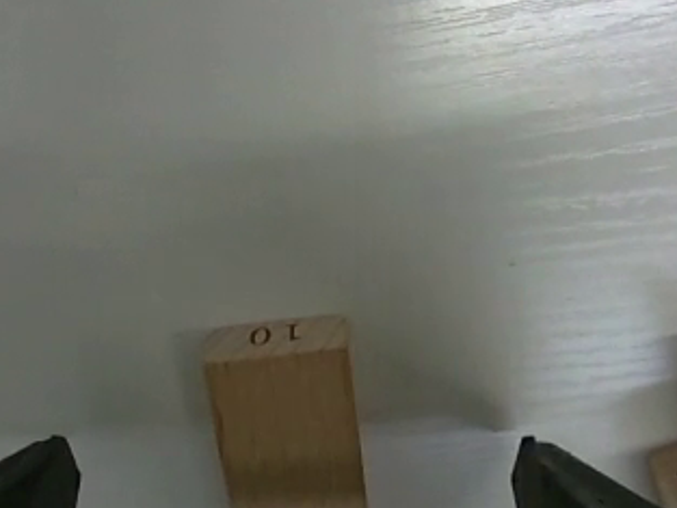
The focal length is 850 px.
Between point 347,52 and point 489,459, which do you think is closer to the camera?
point 347,52

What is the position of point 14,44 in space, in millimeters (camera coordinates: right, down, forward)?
(-50, -32, 133)

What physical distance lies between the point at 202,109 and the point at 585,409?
0.09m

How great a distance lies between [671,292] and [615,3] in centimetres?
5.0

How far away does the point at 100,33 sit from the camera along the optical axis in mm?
133

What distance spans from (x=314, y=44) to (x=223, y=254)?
1.46 inches

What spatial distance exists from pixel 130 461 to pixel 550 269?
0.09m

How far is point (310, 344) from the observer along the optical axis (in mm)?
138

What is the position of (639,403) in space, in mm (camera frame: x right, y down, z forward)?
(56, 28, 155)

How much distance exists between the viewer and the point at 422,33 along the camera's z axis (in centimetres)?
13.4

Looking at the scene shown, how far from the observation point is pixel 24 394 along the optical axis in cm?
15.2

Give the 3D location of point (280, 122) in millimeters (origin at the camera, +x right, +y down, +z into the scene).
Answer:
(-9, -21, 138)

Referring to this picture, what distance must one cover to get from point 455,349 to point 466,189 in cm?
2.9

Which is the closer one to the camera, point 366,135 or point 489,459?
point 366,135

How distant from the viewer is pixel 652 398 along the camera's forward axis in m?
0.15

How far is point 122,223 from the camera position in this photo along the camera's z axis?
0.466ft

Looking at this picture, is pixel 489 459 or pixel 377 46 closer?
pixel 377 46

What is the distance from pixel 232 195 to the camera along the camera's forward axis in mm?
141

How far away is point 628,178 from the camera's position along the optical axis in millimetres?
142

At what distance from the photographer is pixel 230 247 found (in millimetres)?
144

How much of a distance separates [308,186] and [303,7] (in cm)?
2.7
